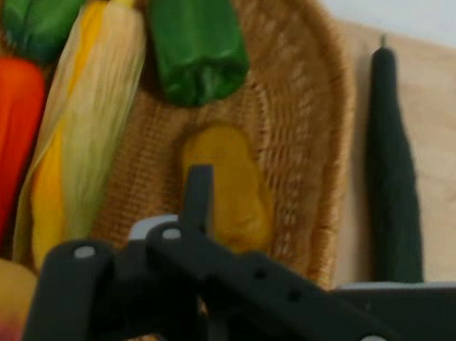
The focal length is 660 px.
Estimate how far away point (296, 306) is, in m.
0.106
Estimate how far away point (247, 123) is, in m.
0.484
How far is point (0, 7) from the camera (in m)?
0.448
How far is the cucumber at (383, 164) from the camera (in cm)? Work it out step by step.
True size ≈ 3.1 cm
Edge pixels: (366, 166), (412, 163)
Size in pixels = √((412 − 366)² + (166 − 163)²) = 46 px
Distance from the camera = focal length × true size / size in pixels = 660 × 3.1 / 46 = 44.5 cm
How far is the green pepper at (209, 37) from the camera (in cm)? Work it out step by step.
True size ≈ 5.7 cm
Edge pixels: (155, 47), (240, 33)
Size in pixels = √((240 − 155)² + (47 − 33)²) = 86 px
Distance from the camera = focal length × true size / size in pixels = 660 × 5.7 / 86 = 43.7 cm
